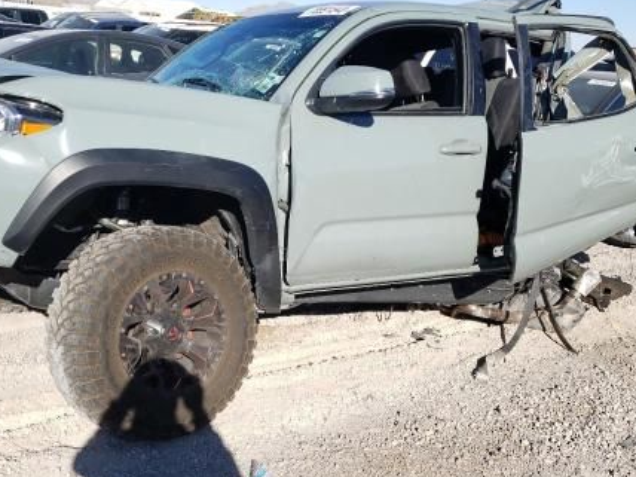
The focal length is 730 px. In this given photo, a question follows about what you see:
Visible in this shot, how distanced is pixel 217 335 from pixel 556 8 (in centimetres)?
305

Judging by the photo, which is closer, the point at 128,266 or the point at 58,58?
the point at 128,266

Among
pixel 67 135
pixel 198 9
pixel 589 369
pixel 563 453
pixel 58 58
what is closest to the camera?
pixel 67 135

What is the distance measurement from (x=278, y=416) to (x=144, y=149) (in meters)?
1.48

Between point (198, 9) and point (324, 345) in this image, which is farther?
point (198, 9)

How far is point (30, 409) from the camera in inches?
134

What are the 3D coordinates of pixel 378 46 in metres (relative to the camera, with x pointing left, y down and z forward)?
(-0.34, -1.08, 4.16)

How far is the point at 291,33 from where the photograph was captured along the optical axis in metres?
3.80

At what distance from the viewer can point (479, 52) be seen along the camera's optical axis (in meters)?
3.89

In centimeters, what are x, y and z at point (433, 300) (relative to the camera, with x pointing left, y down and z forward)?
(-65, 35, 413)

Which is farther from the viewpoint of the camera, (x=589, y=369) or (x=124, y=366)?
(x=589, y=369)

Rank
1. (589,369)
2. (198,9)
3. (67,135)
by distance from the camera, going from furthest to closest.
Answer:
(198,9) > (589,369) > (67,135)

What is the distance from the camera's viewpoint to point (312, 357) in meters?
4.29

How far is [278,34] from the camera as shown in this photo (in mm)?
3861

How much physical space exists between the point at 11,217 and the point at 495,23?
273 centimetres

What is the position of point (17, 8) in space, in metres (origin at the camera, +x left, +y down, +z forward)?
(8.41, -6.43, 20.30)

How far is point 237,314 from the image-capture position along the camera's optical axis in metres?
3.29

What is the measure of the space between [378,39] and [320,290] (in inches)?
58.7

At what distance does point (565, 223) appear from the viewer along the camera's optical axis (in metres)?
4.39

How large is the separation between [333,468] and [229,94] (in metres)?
1.80

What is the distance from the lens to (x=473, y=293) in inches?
169

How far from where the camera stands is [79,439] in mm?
3209

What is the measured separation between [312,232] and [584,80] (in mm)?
4466
